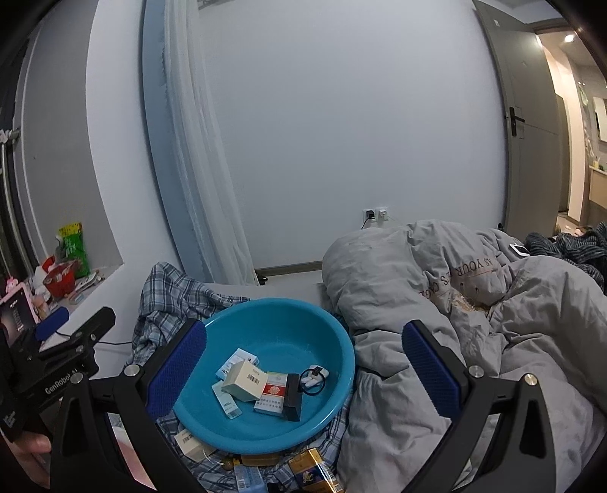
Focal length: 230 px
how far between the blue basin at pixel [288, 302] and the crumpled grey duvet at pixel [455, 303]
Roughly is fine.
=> ~14 in
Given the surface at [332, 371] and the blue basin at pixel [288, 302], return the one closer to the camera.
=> Looks like the surface at [332, 371].
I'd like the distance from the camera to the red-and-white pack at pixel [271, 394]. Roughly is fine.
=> 15 in.
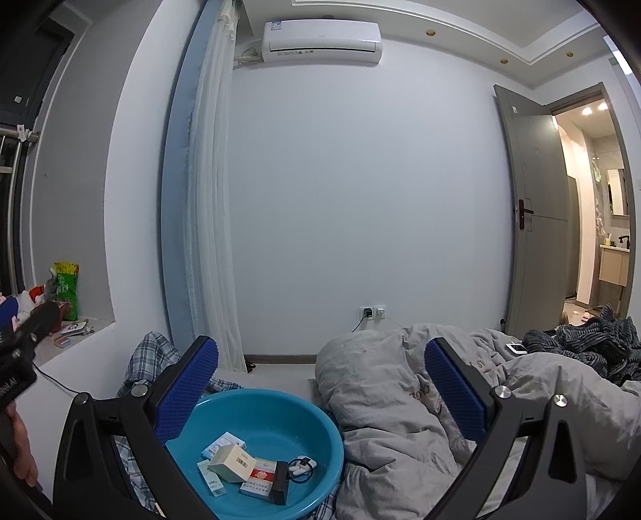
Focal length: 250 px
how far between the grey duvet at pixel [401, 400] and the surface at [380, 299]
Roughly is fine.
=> ~45 in
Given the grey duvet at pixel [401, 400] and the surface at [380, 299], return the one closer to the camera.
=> Looks like the grey duvet at pixel [401, 400].
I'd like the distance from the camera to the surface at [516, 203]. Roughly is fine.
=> 54 in.
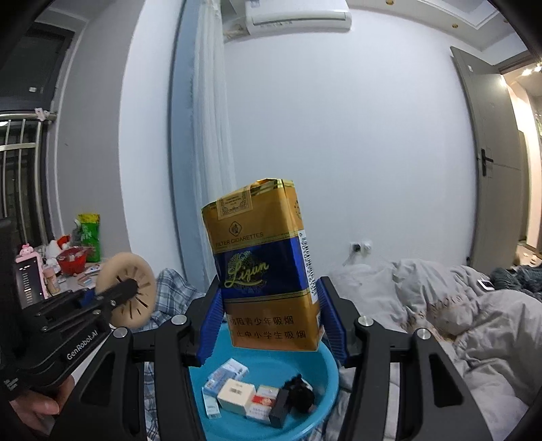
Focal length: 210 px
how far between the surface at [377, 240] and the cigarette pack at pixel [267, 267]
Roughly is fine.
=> ~60 in
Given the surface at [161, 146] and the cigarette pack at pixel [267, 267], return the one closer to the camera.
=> Looks like the cigarette pack at pixel [267, 267].
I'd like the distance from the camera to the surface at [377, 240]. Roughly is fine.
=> 55 in.
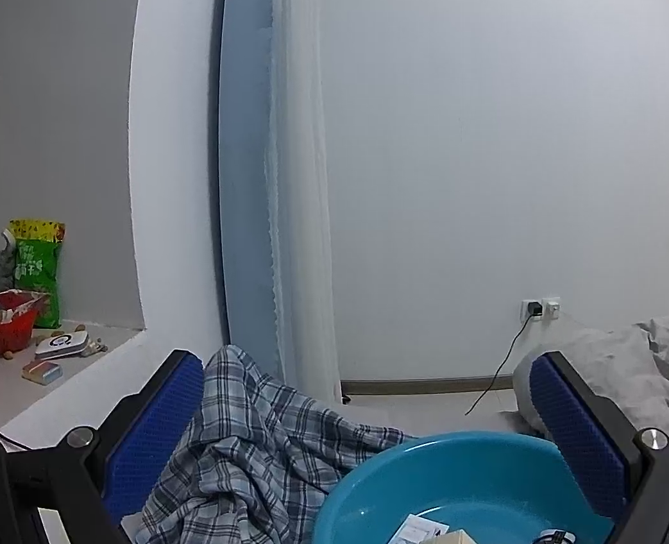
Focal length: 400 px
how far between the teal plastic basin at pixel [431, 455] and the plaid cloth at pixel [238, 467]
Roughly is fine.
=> ~10 in
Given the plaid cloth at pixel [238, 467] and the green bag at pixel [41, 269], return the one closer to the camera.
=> Looks like the plaid cloth.
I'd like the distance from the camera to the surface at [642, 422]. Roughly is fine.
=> 15 in.
